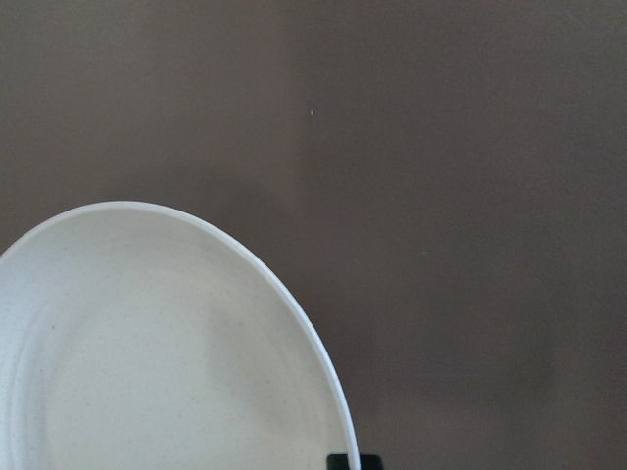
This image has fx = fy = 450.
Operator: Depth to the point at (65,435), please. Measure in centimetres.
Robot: The camera is 21 centimetres from the point at (65,435).
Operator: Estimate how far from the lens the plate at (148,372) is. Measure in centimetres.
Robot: 20 centimetres or so.
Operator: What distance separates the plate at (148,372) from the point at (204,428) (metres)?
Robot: Somewhere around 0.03 metres.
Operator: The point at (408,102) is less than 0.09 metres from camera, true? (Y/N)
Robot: N
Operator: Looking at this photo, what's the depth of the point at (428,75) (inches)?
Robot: The depth is 7 inches.
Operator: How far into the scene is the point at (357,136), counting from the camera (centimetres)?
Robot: It's 20 centimetres away.
